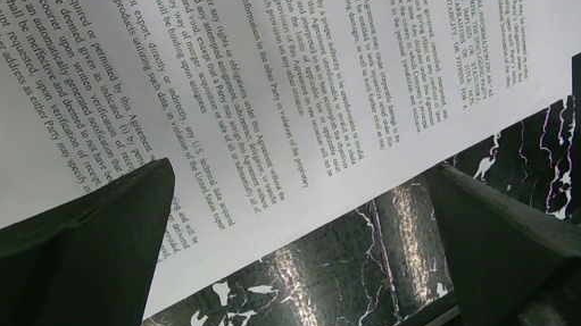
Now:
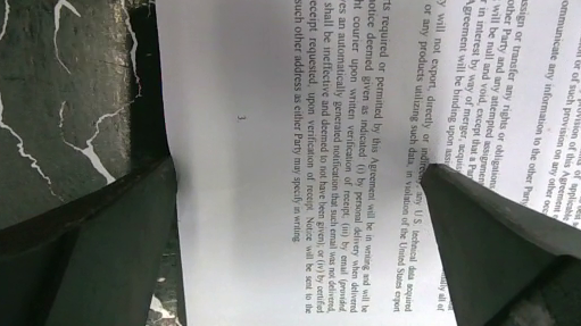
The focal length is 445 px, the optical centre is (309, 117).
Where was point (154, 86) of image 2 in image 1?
out of view
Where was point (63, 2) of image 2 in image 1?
out of view
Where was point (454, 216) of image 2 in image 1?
on the gripper
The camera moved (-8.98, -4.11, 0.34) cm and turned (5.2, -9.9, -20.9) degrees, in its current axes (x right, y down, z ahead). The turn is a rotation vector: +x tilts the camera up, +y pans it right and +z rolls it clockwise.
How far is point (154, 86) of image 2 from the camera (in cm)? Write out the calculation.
In image 1: out of view, so can't triangulate
Depth: about 14.3 cm
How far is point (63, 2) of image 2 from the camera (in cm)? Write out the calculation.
In image 1: out of view, so can't triangulate
Depth: about 13.1 cm
